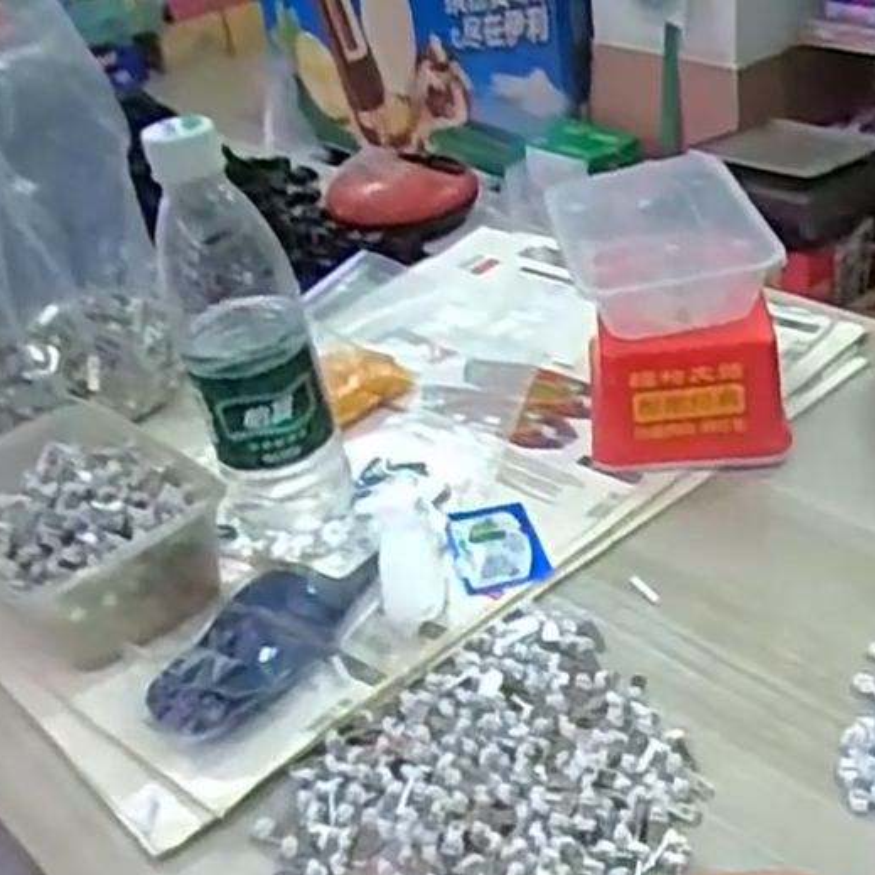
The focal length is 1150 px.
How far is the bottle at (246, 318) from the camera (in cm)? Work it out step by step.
Edge pixels: (179, 115), (321, 572)
True span ≈ 23.4 cm
Apparent span = √((321 − 179)² + (572 − 115)²) = 479 px
Distance = focal length × true span ÷ apparent span = 1150 × 23.4 ÷ 479 = 56.2 cm
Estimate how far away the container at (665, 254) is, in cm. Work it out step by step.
Edge pixels: (570, 272), (769, 225)
True span ≈ 11.9 cm
Apparent span = √((769 − 570)² + (272 − 225)²) = 204 px
Distance = focal length × true span ÷ apparent span = 1150 × 11.9 ÷ 204 = 67.1 cm
